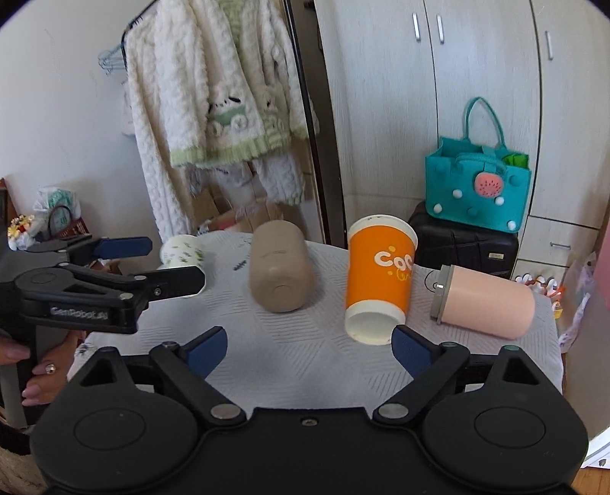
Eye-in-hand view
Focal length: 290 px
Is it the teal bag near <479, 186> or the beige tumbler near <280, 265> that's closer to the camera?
The beige tumbler.
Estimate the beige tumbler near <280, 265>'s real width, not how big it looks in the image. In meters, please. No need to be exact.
0.07 meters.
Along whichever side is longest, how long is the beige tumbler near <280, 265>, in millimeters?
118 millimeters.
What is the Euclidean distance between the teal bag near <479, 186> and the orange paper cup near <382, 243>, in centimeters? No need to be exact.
50 centimeters.
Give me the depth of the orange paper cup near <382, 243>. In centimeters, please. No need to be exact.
30 centimeters.
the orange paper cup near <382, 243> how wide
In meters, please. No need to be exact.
0.07 meters.
